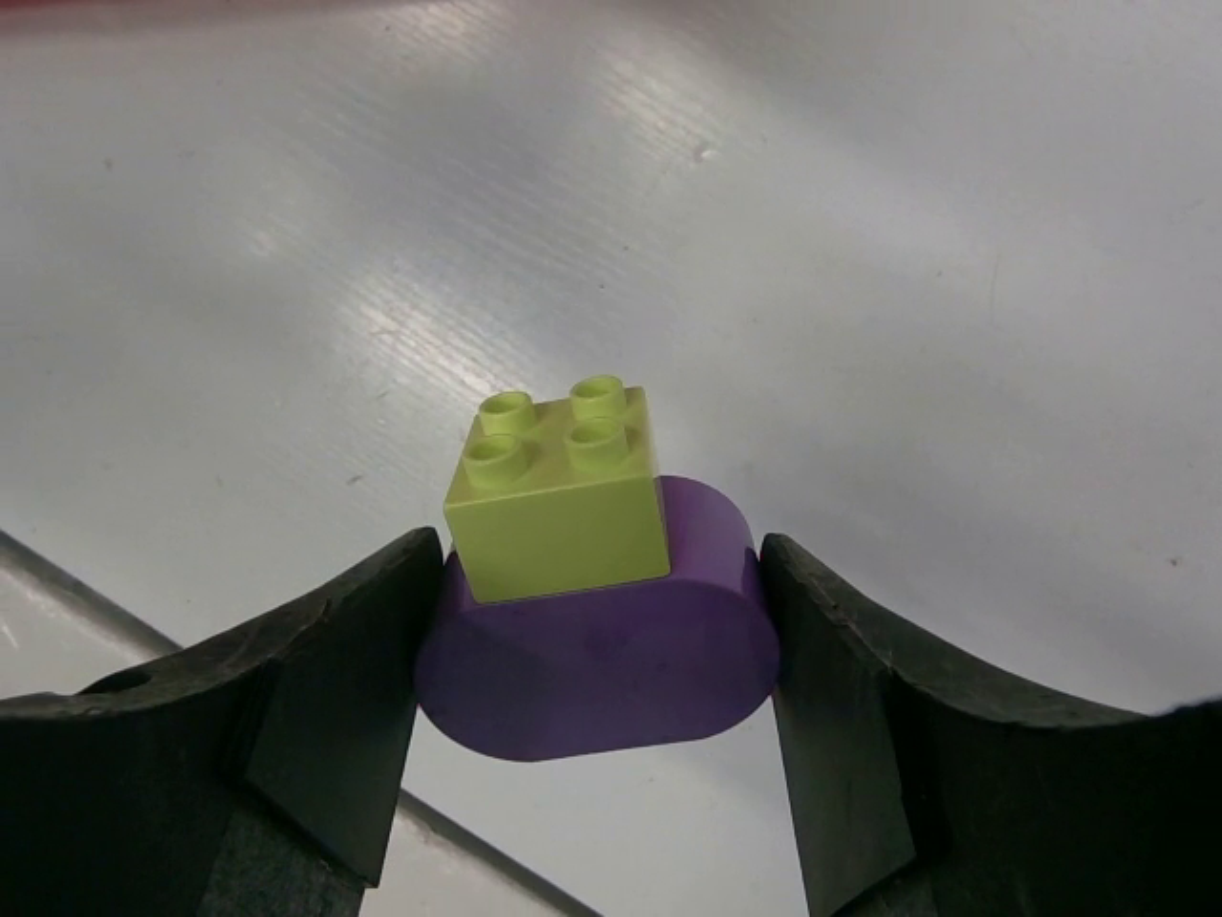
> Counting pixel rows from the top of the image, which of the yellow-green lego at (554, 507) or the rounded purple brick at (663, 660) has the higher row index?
The rounded purple brick
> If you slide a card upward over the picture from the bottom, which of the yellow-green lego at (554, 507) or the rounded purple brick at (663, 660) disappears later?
The yellow-green lego
